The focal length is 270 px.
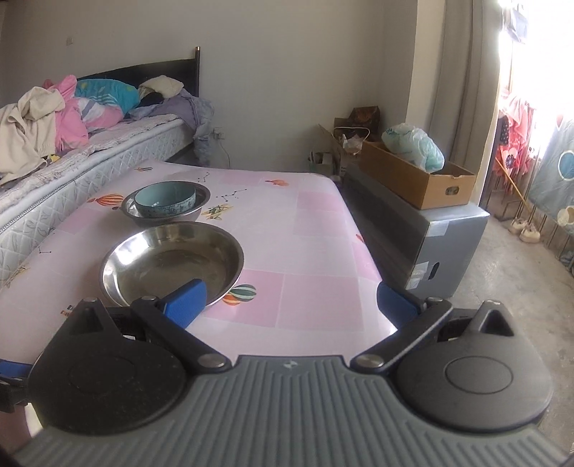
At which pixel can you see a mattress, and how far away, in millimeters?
(72, 180), 695 millimeters

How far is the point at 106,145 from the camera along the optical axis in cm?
87.6

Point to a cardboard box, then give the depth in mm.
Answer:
(413, 176), 796 mm

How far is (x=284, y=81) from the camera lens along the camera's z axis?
1.787 meters

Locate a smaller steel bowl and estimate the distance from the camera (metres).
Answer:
[161,212], 0.406 metres

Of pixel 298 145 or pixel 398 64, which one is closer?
pixel 398 64

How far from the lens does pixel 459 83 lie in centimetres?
106.5

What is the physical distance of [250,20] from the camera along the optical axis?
1.555m

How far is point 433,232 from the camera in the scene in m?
0.743

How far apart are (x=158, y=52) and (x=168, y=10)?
38.1cm

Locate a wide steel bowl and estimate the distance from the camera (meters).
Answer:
(172, 262), 0.367 meters

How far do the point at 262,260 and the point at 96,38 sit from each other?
8.644 feet

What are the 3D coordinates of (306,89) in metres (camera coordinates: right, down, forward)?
(0.124, -0.957, 1.810)

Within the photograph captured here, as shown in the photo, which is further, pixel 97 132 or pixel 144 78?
pixel 144 78

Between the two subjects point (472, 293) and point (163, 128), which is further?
point (163, 128)

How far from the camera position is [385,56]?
60.76 inches

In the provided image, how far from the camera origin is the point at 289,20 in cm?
155.2

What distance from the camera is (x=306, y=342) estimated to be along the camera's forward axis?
0.895 ft

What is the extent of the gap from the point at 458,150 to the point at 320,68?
113.2cm

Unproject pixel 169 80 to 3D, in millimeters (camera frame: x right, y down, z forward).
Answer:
(-903, -1042, 1668)

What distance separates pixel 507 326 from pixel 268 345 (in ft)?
0.811

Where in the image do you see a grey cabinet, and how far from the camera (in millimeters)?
(441, 237), 766 millimeters
